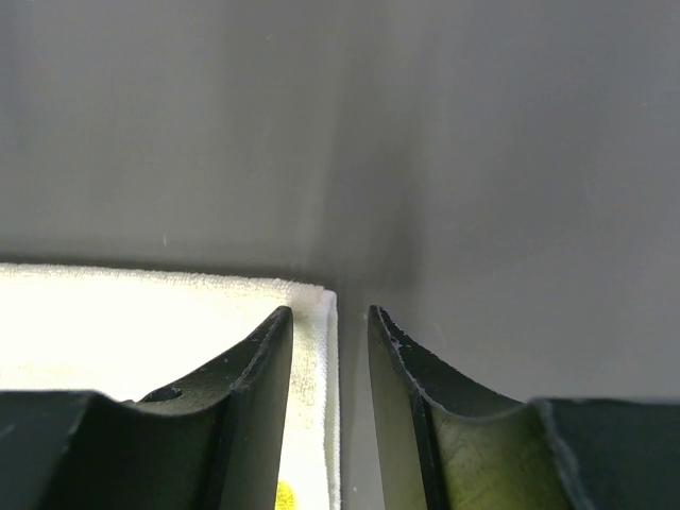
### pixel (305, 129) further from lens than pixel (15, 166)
No

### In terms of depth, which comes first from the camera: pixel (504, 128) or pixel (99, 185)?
pixel (504, 128)

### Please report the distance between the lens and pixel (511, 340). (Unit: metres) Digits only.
0.155

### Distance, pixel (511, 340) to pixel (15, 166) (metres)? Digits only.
0.210

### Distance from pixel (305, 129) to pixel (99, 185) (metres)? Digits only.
0.088

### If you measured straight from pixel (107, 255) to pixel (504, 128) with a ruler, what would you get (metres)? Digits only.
0.161

